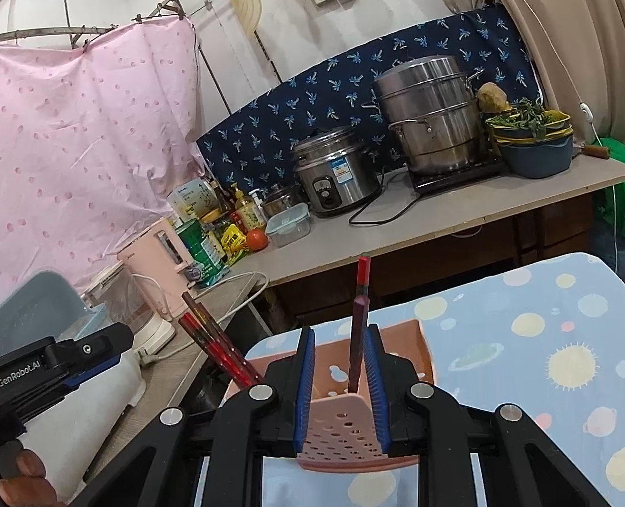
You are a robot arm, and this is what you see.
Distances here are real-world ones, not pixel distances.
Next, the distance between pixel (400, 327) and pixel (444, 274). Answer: 22.5 inches
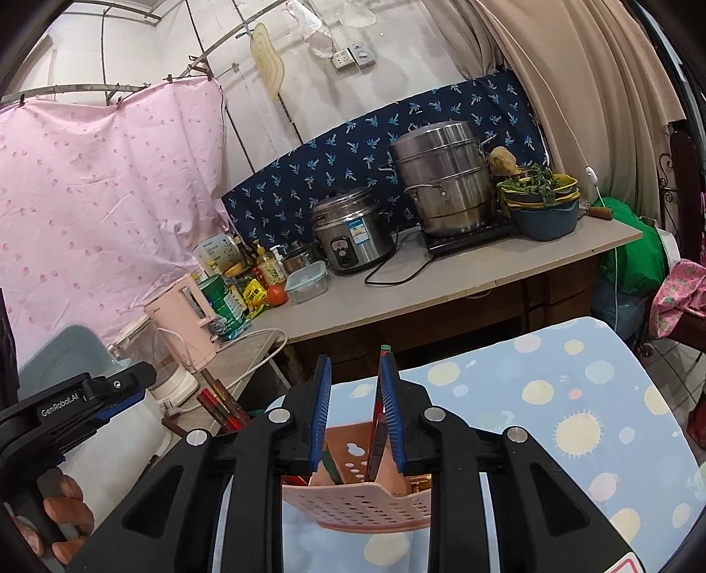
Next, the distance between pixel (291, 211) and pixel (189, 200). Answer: 18.4 inches
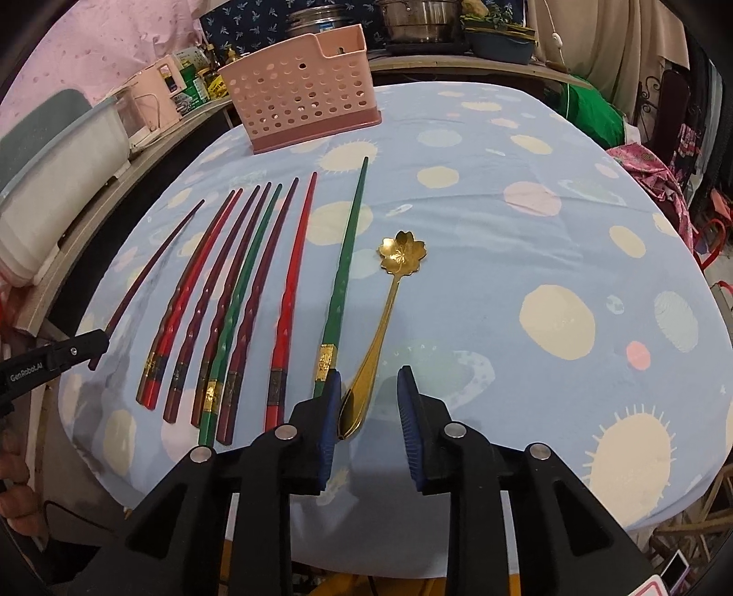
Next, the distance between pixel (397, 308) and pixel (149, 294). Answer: 9.1 inches
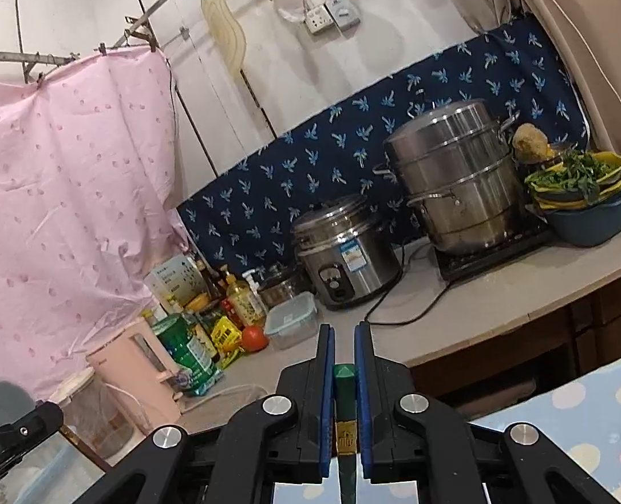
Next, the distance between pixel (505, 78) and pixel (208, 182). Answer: 44.6 inches
